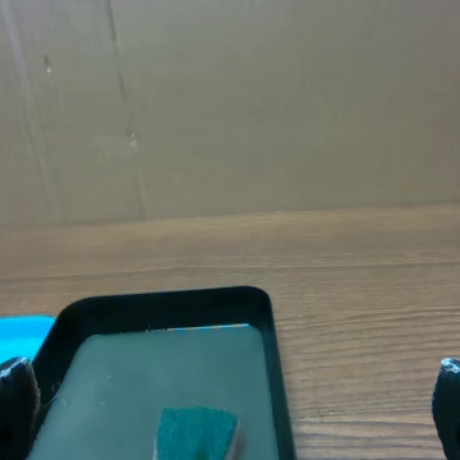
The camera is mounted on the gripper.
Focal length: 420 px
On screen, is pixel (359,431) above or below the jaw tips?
below
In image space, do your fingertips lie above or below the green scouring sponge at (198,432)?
above
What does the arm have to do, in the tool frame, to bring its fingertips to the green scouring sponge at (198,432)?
left by 2.2 centimetres, down by 15.2 centimetres, forward by 11.0 centimetres
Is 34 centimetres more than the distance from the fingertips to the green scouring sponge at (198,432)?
yes
